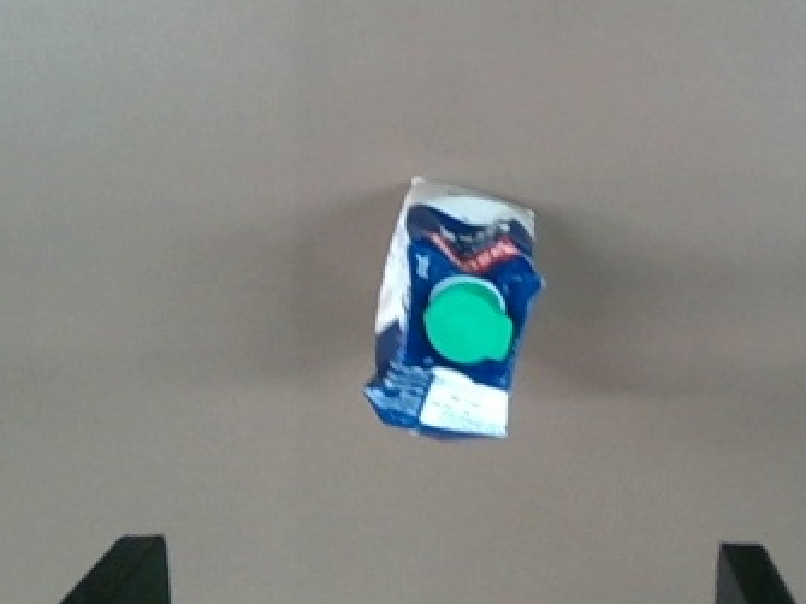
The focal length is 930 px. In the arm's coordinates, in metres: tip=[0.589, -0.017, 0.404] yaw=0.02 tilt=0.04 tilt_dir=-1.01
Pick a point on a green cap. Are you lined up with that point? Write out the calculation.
Green cap: at (467, 321)
Where the gripper would land: (471, 299)
Offset right in the picture ≈ -0.001 m
Offset up in the picture ≈ -0.009 m
Picture right, in the arm's axes = (cos(yaw), sin(yaw)) = (cos(0.02), sin(0.02)) = (1.000, 0.020)
Picture up, in the arm's axes = (-sin(yaw), cos(yaw)) = (-0.020, 1.000)
Move = offset right × picture right + offset up × picture up = -0.001 × (1.000, 0.020) + (-0.009) × (-0.020, 1.000) = (-0.001, -0.009) m
Goal = tip + move = (0.589, -0.017) + (-0.001, -0.009) = (0.588, -0.026) m
Length of the move = √((-0.001)² + (-0.009)²) = 0.009 m
Lined up (within 0.02 m)? 0.009 < 0.02, so yes
